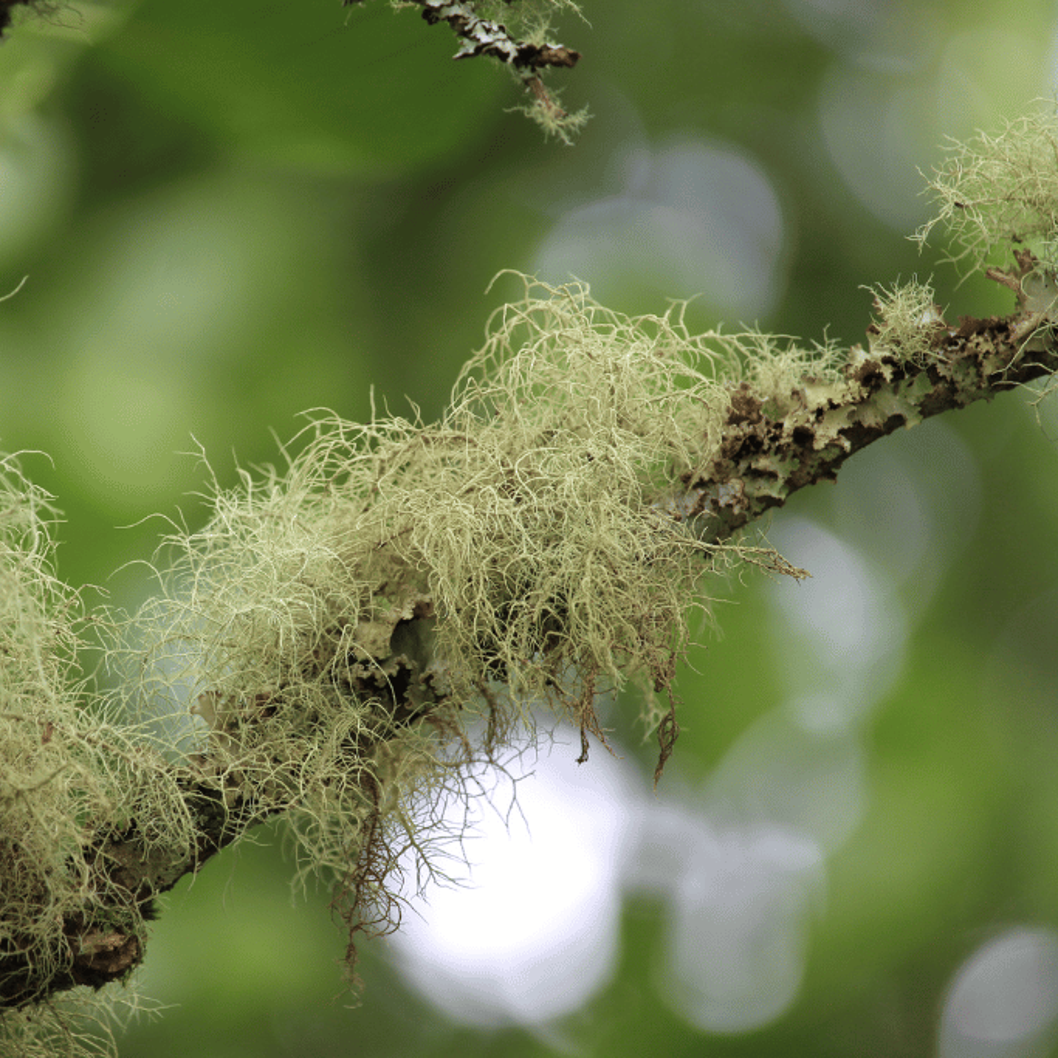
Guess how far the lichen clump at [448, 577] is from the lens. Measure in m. 0.297 meters
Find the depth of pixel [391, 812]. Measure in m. 0.317 meters
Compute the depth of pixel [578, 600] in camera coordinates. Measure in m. 0.294 meters
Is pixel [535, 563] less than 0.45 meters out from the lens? yes
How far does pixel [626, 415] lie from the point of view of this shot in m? 0.311 meters
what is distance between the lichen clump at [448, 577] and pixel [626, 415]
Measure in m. 0.051 meters
